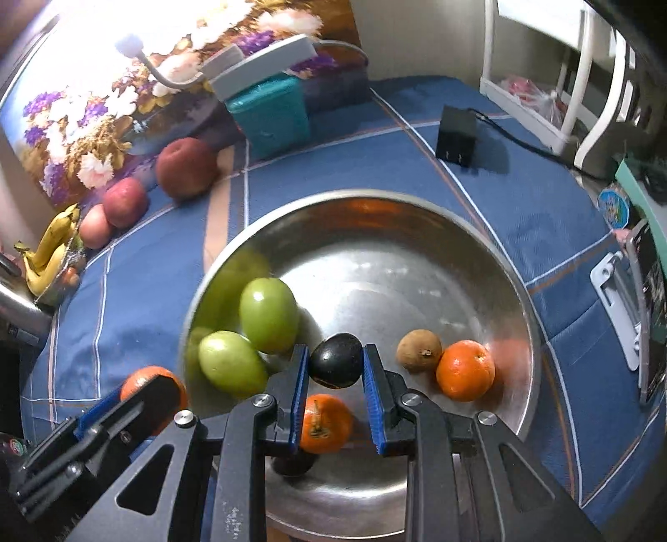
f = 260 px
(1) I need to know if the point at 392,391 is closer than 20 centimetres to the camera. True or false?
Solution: True
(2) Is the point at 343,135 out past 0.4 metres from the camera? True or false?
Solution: False
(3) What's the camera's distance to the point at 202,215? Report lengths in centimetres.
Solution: 23.8 centimetres
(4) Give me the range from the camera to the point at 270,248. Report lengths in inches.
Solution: 7.2 inches
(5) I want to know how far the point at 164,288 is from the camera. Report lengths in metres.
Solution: 0.208 metres
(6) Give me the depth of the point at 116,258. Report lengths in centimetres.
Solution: 25.3 centimetres
